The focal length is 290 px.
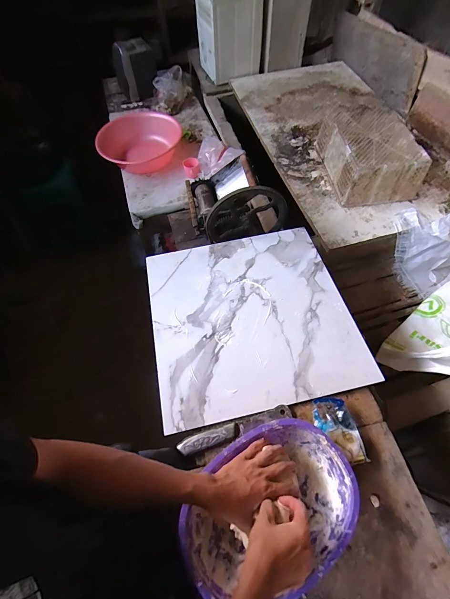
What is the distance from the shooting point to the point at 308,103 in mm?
1784

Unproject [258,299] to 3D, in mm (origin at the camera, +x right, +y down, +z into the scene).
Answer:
(90, -1, 768)

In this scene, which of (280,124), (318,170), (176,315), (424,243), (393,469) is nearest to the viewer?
(393,469)

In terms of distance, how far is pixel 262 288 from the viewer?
78.7cm

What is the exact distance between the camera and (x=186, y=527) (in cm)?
47.2

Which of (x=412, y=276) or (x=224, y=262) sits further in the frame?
(x=412, y=276)

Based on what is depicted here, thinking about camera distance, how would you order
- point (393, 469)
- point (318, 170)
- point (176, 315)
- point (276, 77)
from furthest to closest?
point (276, 77), point (318, 170), point (176, 315), point (393, 469)

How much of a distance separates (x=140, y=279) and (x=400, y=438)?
62.13 inches

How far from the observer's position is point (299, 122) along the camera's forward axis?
1624mm

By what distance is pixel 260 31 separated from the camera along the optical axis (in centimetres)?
170.5

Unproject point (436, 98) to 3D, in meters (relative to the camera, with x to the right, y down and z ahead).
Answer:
(1.060, -1.010, 1.433)

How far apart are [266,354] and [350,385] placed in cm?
19.5

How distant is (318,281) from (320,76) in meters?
1.870

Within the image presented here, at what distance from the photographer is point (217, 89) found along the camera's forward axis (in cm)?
195.4

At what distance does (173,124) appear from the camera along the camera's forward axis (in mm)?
1654

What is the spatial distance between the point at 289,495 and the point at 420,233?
3.725 feet

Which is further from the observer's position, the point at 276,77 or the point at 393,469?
the point at 276,77

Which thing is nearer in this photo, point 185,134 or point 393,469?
point 393,469

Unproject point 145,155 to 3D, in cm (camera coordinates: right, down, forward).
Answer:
(-48.0, -86.4, 171.9)

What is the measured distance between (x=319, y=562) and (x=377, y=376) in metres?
0.364

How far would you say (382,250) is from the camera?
1.339m

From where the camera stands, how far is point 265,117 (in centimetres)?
168.4

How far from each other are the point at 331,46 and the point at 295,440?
2774 mm
